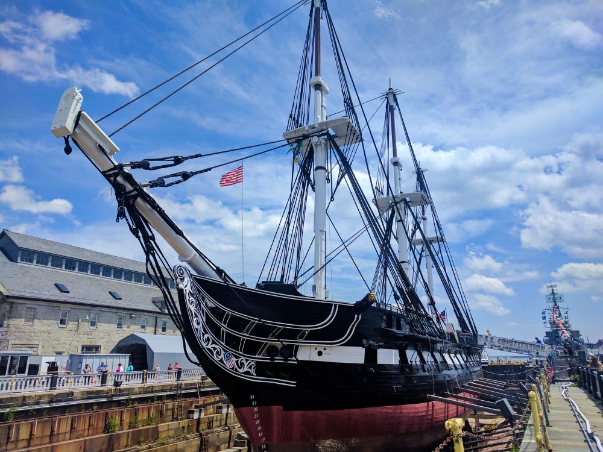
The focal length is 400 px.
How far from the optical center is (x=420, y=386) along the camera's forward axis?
13961mm

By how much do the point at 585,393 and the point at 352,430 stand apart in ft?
63.1

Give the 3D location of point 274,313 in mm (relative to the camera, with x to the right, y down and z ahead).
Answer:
(-809, 2569, 11836)

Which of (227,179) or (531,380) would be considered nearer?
(227,179)

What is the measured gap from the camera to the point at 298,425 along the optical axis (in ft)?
37.7

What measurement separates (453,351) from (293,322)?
499 inches

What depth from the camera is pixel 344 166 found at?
18391 millimetres

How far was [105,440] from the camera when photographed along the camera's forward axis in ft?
42.4

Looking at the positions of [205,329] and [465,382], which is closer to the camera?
[205,329]

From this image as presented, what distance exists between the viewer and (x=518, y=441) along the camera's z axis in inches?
444

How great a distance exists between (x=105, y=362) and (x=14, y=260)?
41.3ft

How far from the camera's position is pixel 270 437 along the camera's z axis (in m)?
11.4

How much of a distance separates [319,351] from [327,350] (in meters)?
0.26

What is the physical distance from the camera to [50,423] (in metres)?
12.6

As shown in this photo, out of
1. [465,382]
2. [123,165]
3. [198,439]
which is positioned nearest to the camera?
[123,165]

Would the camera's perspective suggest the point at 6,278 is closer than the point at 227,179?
No

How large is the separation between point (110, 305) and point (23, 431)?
18.3 m

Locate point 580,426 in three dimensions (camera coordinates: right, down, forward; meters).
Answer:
(8.14, 5.84, 11.69)

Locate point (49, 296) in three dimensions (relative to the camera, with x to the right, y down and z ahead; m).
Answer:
(-16.33, 4.54, 25.97)

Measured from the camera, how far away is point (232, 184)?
14.6 metres

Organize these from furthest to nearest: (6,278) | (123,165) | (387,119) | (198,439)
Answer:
(387,119), (6,278), (198,439), (123,165)

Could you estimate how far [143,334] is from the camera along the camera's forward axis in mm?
28391

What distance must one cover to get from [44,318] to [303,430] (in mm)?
21223
